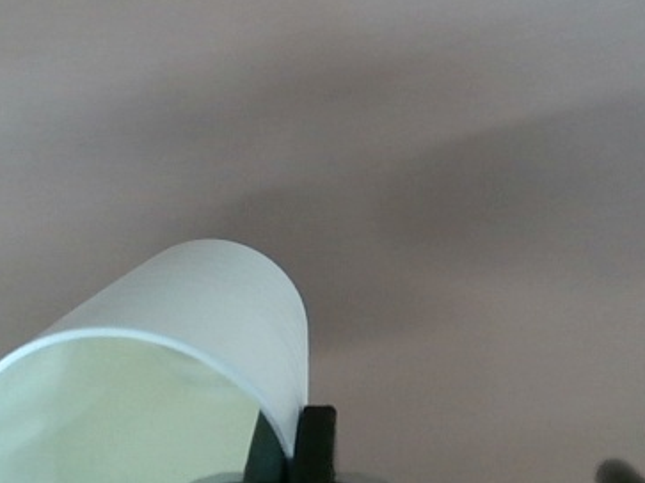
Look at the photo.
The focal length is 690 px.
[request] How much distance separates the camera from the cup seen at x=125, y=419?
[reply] 0.206 m
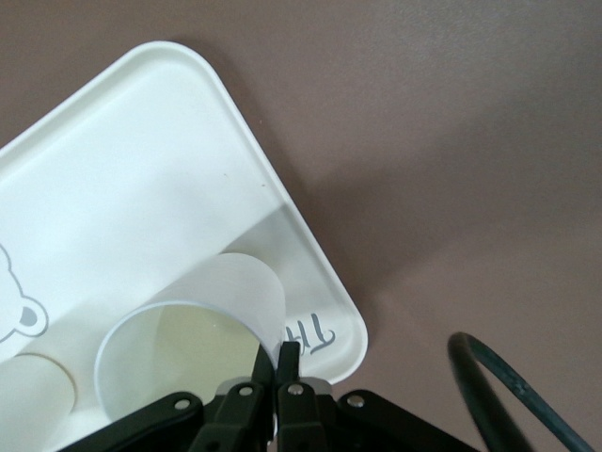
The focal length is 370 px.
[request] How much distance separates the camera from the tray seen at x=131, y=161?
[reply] 0.210 m
